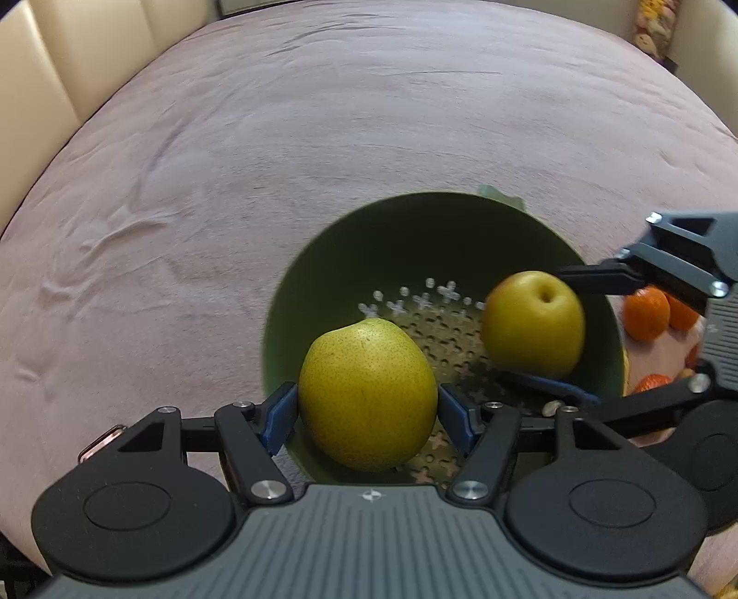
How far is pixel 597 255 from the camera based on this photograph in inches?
10.82

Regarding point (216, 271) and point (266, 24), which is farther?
point (266, 24)

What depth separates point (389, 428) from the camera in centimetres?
12.3

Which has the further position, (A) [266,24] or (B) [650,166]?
(A) [266,24]

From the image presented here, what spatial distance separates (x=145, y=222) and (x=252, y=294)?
0.648 ft

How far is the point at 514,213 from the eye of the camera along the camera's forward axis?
0.192 meters

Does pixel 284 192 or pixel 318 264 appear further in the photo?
pixel 284 192

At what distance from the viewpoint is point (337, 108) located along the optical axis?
0.421m

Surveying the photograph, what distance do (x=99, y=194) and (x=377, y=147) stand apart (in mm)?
425

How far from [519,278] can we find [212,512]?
16.1 cm

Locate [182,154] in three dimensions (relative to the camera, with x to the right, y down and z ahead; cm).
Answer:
(-26.8, -21.9, 40.2)

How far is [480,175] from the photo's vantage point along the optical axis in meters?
0.332

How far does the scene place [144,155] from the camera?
0.421 meters

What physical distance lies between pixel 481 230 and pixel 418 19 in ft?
2.880

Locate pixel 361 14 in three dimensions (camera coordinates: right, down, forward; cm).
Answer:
(-2.7, -86.3, 73.7)

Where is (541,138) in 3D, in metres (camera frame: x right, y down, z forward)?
(0.222, -0.222, 0.369)

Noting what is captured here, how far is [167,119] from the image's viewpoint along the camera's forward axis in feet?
1.575

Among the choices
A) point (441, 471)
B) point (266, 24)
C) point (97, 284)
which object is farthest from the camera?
point (266, 24)

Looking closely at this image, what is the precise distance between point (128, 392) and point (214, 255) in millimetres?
148

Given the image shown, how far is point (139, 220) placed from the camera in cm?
33.8

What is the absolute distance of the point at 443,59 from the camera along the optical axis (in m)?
0.511

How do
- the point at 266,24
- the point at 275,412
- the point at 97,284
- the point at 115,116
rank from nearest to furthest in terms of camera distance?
the point at 275,412
the point at 97,284
the point at 115,116
the point at 266,24

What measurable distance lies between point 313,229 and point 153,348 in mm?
179
